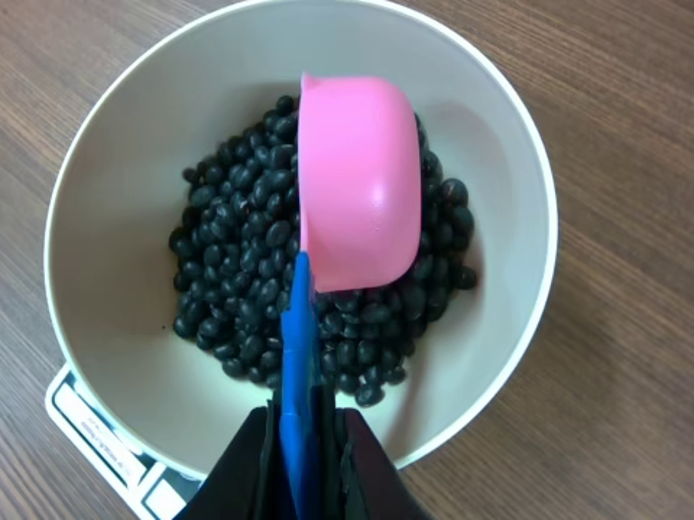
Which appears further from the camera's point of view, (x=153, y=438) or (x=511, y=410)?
(x=511, y=410)

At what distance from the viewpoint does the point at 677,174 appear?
0.243 m

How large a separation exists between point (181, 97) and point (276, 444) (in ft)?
0.512

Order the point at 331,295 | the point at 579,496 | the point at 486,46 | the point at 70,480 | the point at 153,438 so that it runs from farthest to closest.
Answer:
the point at 486,46 → the point at 70,480 → the point at 579,496 → the point at 331,295 → the point at 153,438

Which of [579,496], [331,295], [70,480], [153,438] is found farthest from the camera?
[70,480]

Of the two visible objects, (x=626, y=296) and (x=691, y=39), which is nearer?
(x=626, y=296)

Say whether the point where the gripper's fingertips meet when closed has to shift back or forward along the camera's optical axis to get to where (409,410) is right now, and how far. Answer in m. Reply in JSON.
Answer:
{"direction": "forward", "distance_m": 0.067}

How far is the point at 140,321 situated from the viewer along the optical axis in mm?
185

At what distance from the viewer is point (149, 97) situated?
0.178 m

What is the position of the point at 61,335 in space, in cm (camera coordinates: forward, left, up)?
(14.8, 9.5, -2.5)

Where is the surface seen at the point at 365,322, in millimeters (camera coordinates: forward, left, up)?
(187, -7, -25)

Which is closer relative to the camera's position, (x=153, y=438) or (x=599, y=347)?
(x=153, y=438)

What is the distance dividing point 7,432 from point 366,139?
10.26 inches

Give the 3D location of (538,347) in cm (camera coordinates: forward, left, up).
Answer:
(23.0, -9.0, -4.1)

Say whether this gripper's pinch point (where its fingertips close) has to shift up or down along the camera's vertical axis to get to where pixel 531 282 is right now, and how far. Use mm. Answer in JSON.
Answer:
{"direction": "up", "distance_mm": 28}

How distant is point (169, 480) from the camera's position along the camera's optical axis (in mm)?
216

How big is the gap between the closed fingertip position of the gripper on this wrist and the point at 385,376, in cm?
9.7

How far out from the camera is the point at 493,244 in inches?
6.83

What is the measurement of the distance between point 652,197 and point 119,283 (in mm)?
251

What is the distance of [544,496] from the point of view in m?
0.216

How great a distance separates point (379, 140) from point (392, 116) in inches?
0.44

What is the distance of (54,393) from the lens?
0.764ft

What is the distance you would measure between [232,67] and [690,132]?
22.6 centimetres

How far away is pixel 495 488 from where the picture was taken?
0.715 feet

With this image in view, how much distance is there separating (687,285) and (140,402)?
24.3 cm

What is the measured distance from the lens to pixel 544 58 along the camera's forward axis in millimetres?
264

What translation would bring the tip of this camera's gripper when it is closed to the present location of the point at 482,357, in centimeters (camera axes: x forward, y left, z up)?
(5.7, -5.0, 0.4)
